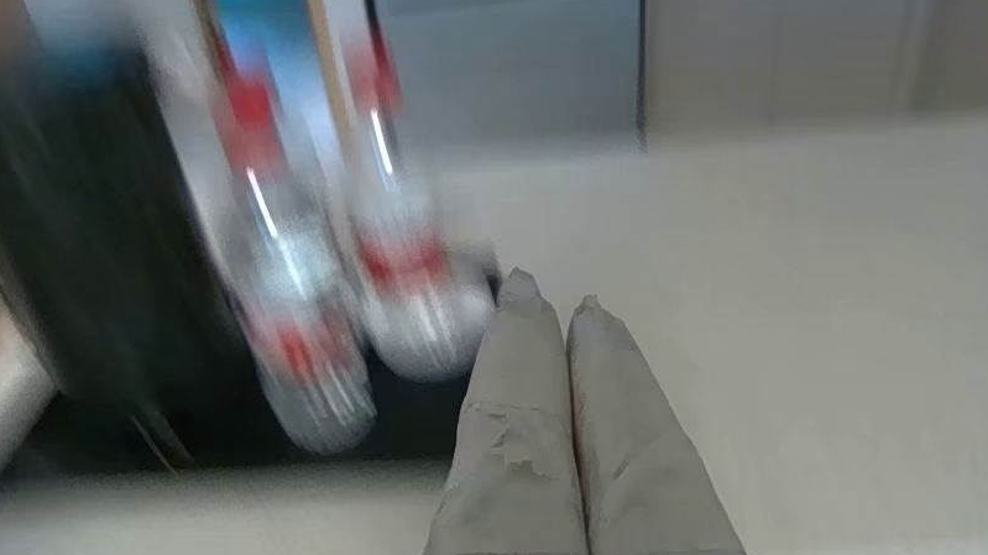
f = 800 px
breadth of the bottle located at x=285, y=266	7.1 centimeters
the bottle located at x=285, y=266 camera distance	49.1 centimeters
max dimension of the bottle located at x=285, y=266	22.1 centimeters
